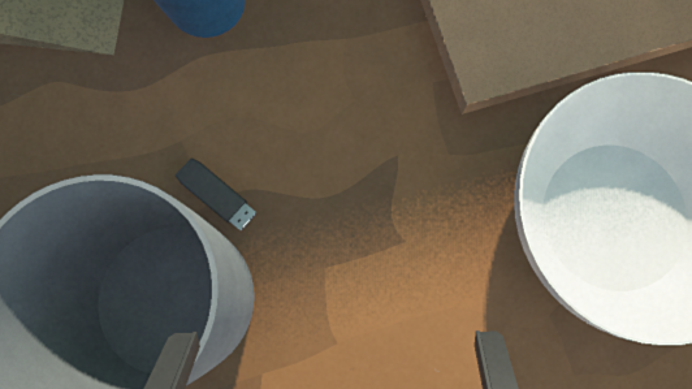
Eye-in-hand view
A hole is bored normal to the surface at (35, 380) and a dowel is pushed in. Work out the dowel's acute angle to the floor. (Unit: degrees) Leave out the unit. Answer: 1
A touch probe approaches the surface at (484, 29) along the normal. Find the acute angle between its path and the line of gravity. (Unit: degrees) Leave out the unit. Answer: 0
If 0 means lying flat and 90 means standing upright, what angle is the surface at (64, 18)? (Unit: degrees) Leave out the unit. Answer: 13
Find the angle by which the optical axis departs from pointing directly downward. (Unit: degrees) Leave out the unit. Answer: 12
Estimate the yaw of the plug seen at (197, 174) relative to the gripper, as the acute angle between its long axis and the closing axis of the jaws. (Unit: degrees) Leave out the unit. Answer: 40
